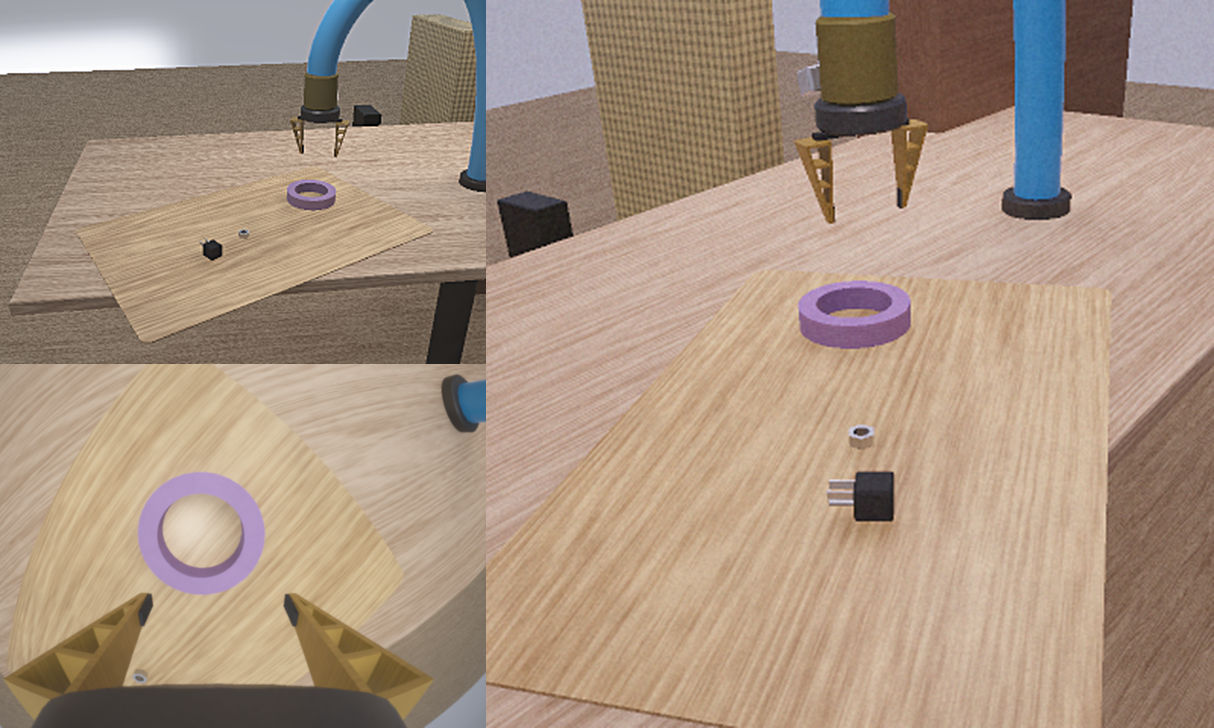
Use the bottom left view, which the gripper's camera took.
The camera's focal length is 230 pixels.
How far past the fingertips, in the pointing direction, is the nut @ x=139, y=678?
11 centimetres
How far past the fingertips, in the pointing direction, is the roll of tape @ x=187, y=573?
9 centimetres
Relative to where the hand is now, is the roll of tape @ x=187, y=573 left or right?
Left
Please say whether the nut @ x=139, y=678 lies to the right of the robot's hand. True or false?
False
